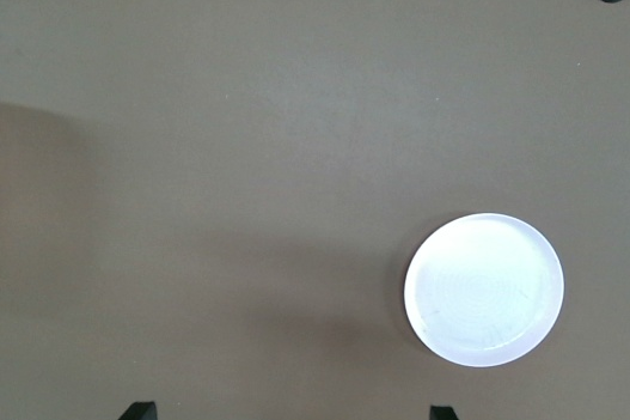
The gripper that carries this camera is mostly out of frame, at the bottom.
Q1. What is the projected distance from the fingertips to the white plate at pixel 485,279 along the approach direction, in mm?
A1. About 388 mm.

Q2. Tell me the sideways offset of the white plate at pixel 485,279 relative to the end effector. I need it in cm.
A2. Right 20.3 cm.

